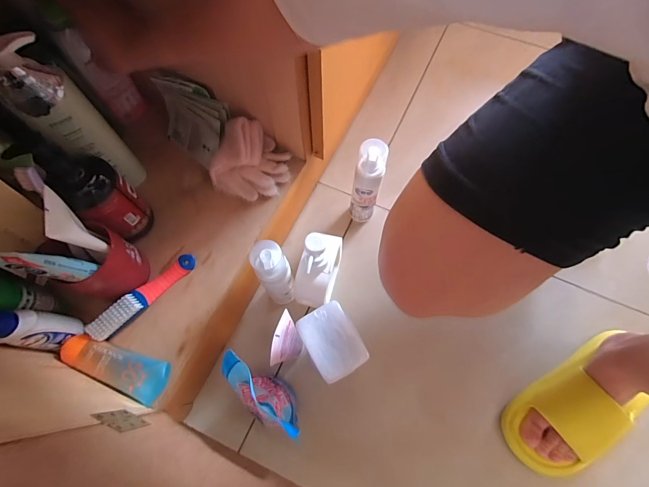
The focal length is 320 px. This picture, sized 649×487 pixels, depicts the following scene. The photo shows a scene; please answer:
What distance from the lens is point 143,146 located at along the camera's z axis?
0.544 m

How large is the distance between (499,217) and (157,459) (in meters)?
0.381

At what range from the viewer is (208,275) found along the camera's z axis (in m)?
0.470

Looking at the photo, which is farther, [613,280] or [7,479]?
[613,280]

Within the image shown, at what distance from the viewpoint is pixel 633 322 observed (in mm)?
565

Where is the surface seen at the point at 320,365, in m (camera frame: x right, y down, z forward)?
(-0.004, 0.133, 0.353)

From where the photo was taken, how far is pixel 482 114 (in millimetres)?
366

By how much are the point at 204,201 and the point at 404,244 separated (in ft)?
1.081

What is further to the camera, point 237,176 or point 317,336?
point 237,176

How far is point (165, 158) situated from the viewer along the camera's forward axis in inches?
21.62

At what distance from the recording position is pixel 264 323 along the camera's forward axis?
1.781ft

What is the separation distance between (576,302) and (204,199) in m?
0.691

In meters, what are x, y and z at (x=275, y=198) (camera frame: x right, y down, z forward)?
(-0.078, -0.071, 0.512)

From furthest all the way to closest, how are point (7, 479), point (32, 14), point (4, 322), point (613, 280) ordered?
point (613, 280), point (32, 14), point (4, 322), point (7, 479)

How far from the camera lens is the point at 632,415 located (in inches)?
18.50

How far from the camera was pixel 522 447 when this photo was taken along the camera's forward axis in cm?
47.6

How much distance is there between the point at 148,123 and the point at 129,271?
11.58 inches

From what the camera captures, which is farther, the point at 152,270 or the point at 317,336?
the point at 152,270

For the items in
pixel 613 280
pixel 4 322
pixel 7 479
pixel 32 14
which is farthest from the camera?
pixel 613 280

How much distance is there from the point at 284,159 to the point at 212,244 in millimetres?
178

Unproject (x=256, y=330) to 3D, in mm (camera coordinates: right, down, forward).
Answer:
(-112, 143, 535)

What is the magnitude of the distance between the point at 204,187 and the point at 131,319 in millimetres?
227

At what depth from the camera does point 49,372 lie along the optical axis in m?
0.363
